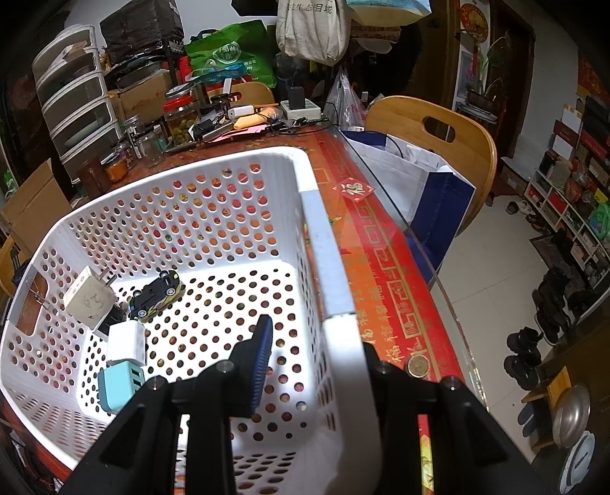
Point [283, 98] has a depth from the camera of 0.93 m.
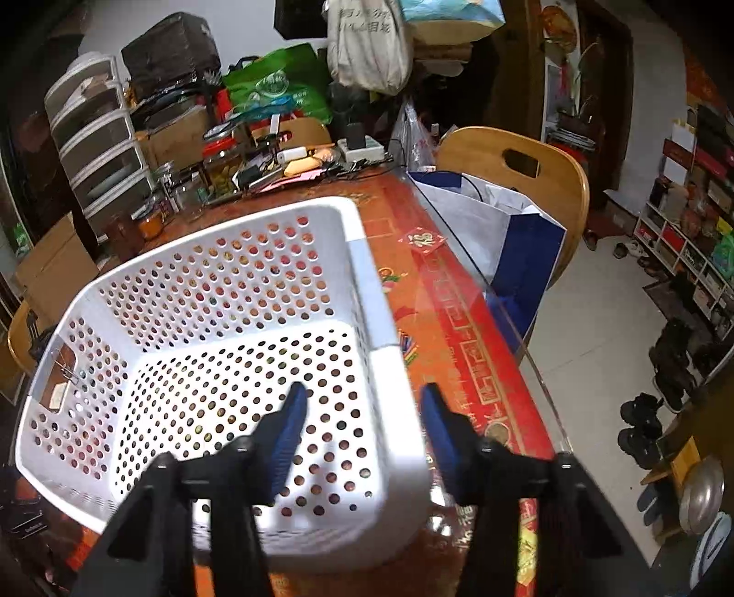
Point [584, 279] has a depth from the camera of 1.32 m.
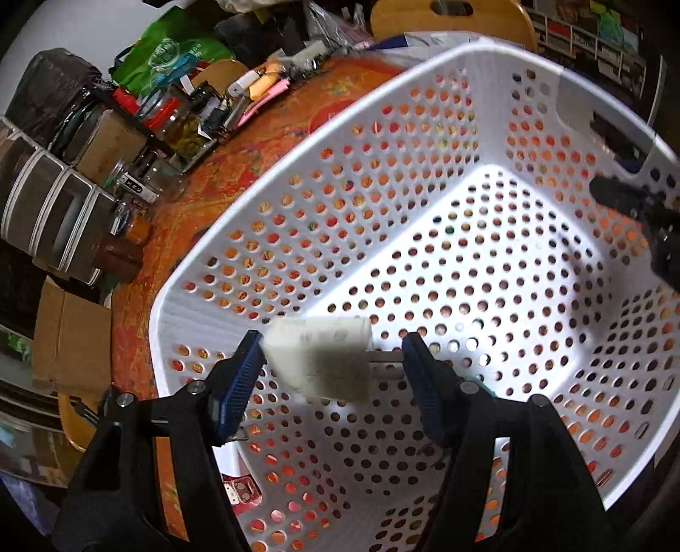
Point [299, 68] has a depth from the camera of 0.44 m.
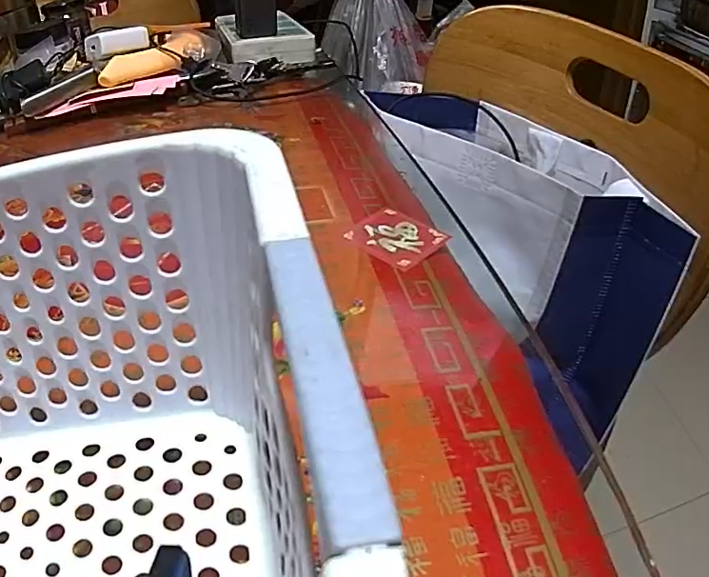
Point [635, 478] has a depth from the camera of 1.13 m.
